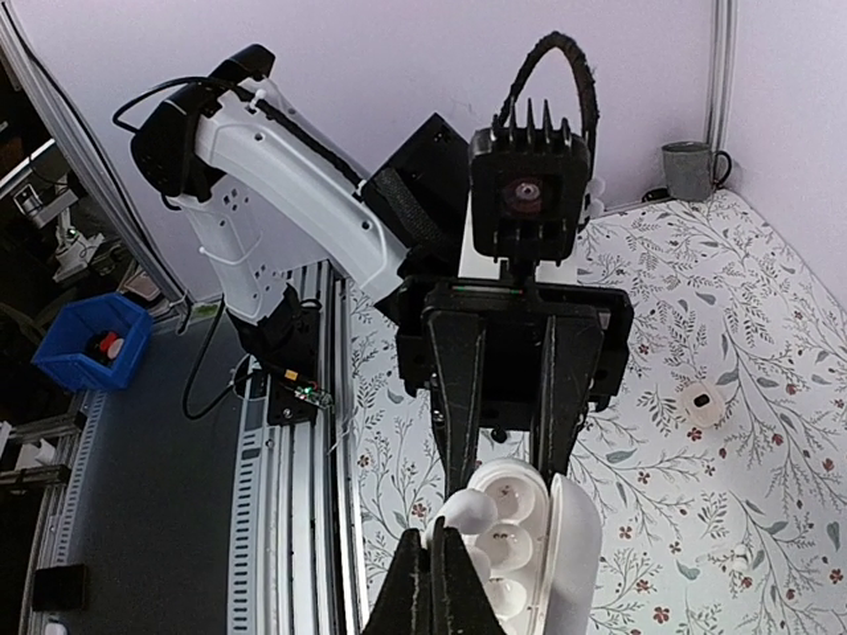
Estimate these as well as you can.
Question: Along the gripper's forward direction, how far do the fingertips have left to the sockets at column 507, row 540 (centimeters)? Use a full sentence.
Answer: Measured along the approach axis, the fingertips are short of the sockets at column 507, row 540 by 1.4 centimeters.

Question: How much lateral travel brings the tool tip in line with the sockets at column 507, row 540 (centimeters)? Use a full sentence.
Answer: Taken left-right from the claw, the sockets at column 507, row 540 is located 2.2 centimeters right.

